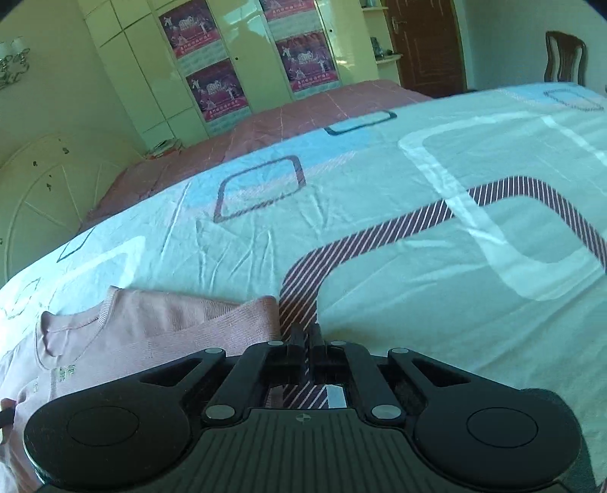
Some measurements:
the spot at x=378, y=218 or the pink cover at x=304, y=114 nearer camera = spot at x=378, y=218
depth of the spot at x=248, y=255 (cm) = 23.4
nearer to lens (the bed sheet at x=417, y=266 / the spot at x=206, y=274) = bed sheet at x=417, y=266
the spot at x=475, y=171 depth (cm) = 21.4
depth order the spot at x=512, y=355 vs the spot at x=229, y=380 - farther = spot at x=512, y=355
